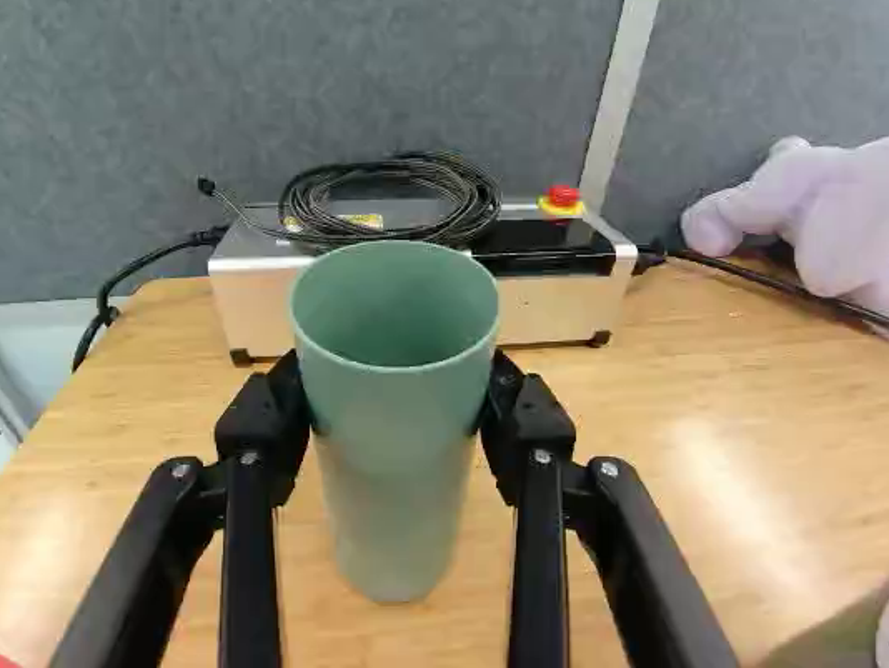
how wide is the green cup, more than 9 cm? No.
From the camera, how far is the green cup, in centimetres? The image puts the green cup at a depth of 18.2 cm.
